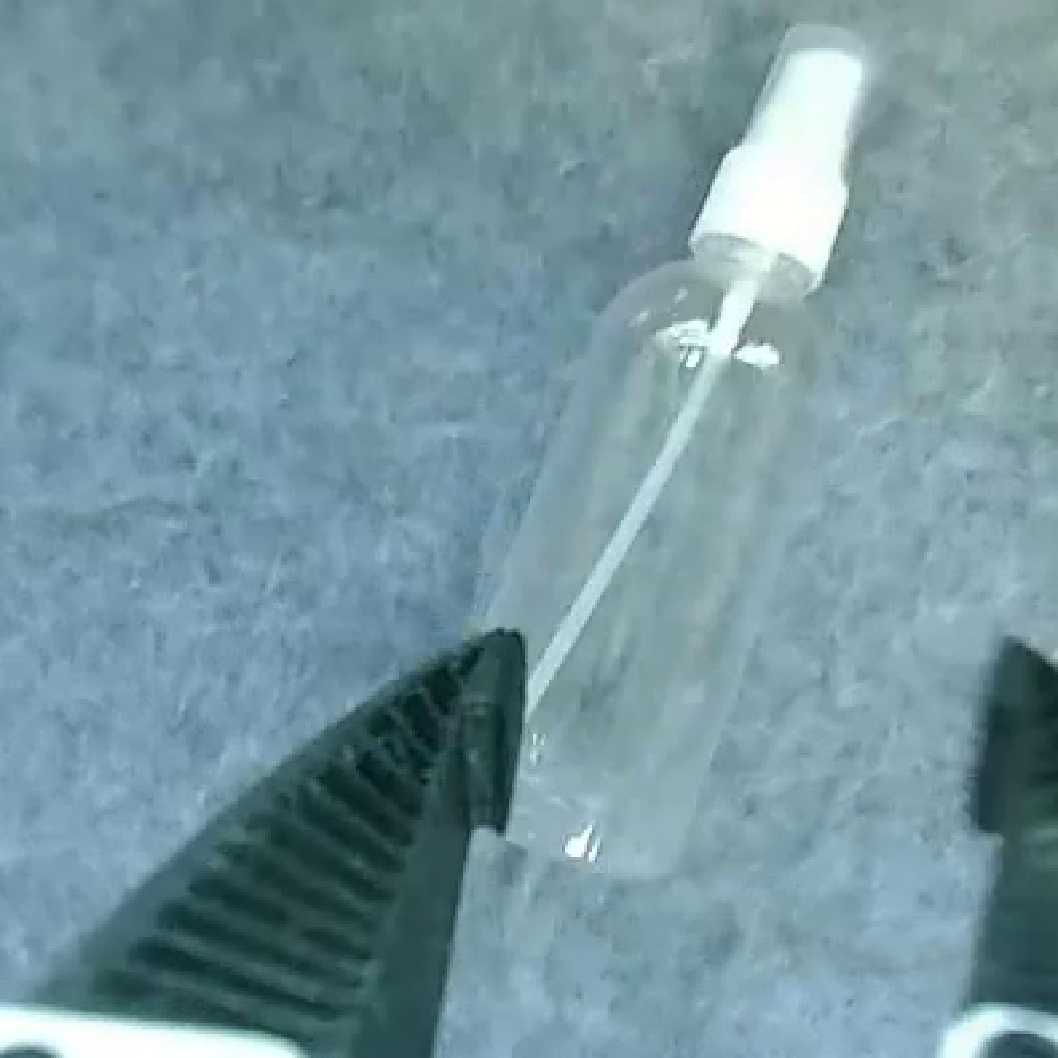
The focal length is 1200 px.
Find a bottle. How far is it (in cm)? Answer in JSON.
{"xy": [630, 579], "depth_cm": 21.6}
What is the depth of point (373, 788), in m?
0.101
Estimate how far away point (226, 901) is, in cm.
8.8
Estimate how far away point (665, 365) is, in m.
0.220
